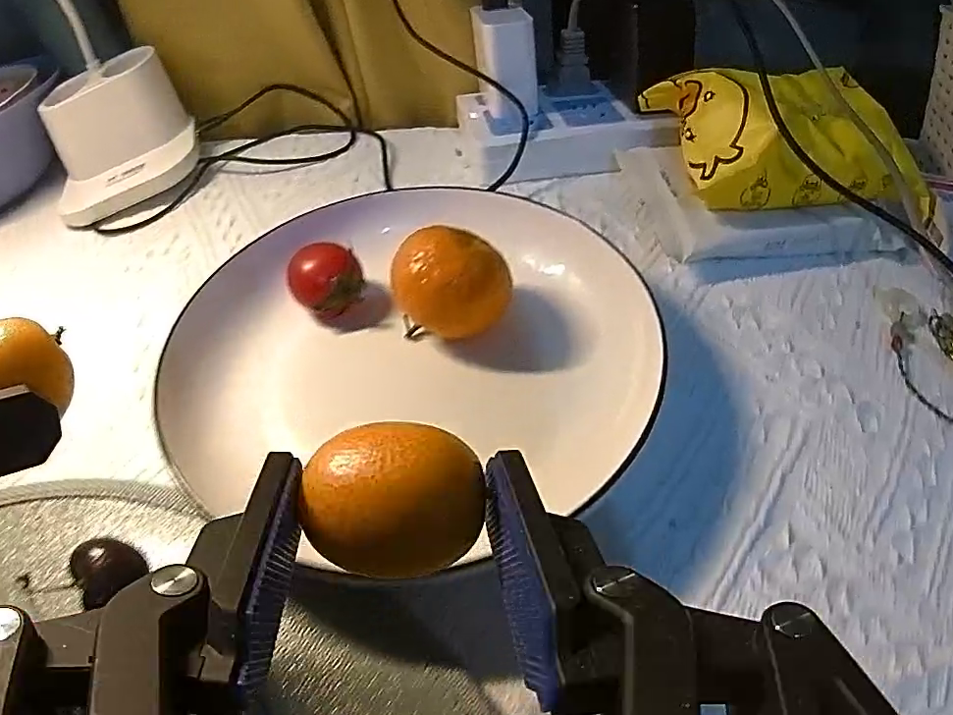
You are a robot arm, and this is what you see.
The real-world width of the orange seen at (392, 497) is close to 3.4cm.
The red tomato is approximately 2.9cm in width.
The white plate is at a depth of 22.9cm.
